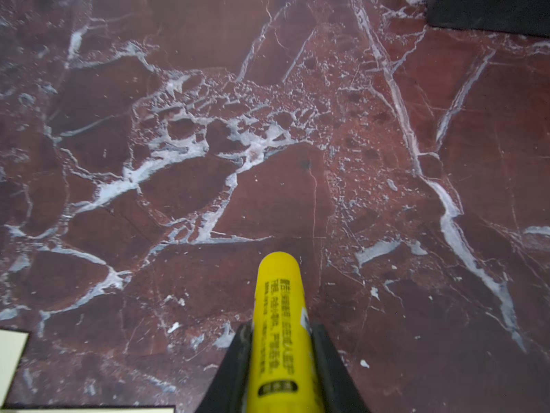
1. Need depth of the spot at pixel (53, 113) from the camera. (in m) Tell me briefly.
Depth: 0.212m.
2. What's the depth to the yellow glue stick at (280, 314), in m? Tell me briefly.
Close to 0.091m.
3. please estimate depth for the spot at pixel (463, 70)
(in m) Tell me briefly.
The camera is 0.204m from the spot at pixel (463, 70).
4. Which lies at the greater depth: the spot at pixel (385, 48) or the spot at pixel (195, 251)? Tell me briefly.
The spot at pixel (385, 48) is further away.
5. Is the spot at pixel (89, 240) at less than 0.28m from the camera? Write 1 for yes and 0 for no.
1
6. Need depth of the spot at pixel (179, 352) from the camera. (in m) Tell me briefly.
Roughly 0.152m.
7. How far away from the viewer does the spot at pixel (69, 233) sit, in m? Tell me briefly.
0.179m.
